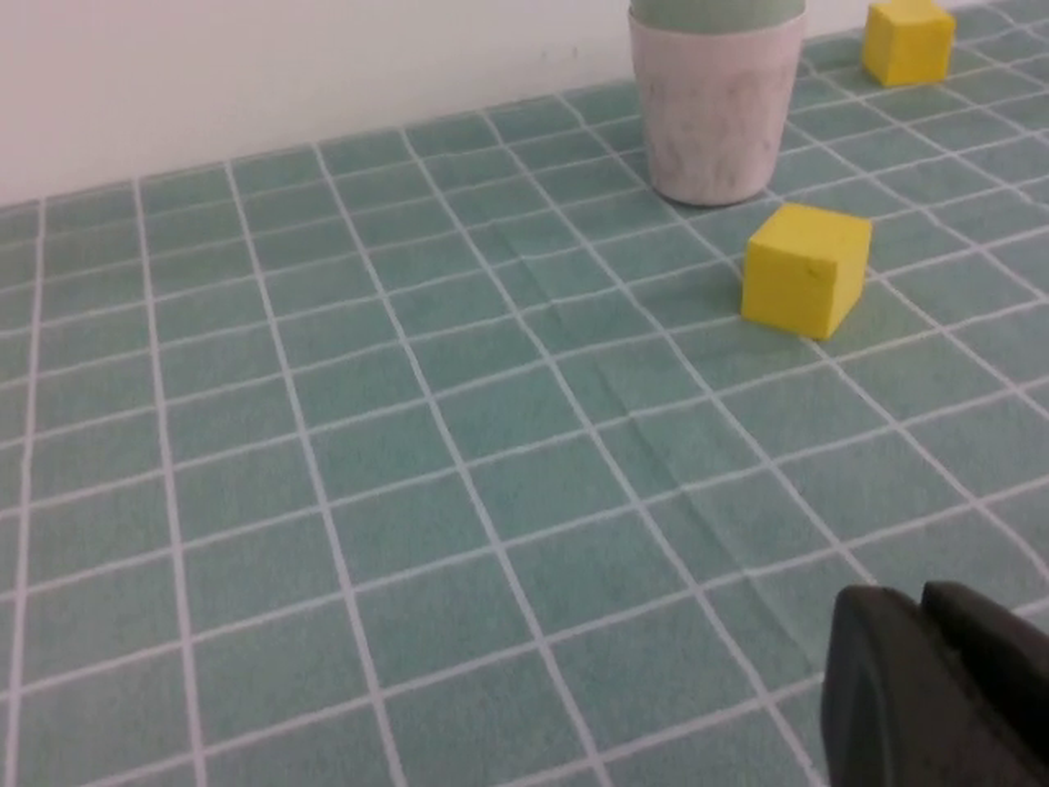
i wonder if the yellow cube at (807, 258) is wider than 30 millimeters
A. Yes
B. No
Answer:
A. Yes
